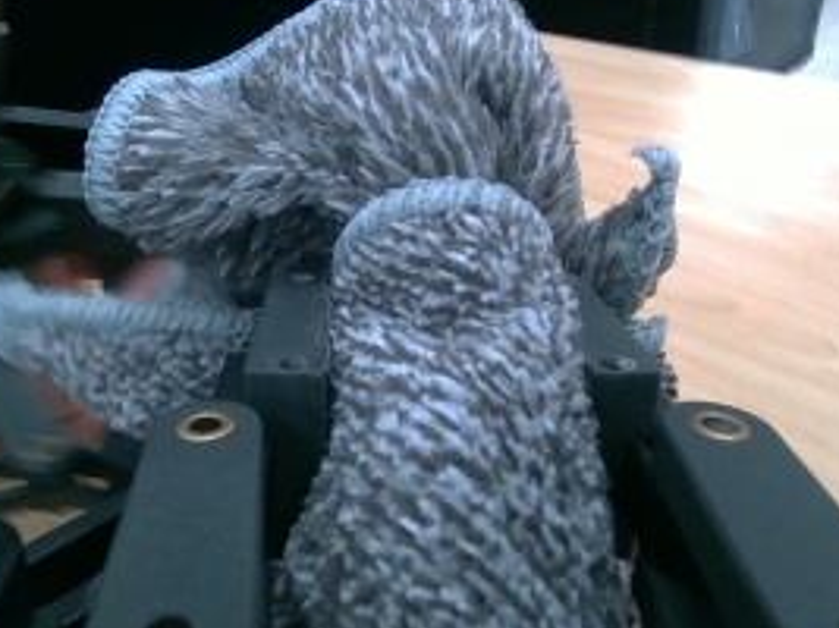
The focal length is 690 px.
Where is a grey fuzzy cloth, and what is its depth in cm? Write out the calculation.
Position in the image: (410, 215)
Edge pixels: (147, 70), (610, 522)
Apparent size = sqrt((610 - 147)**2 + (522 - 70)**2) = 647 px
Real size ~ 8.2 cm
Depth = focal length * real size / apparent size = 690 * 8.2 / 647 = 8.7 cm
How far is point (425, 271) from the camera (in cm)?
8.2
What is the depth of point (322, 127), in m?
0.094
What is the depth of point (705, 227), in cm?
35.2
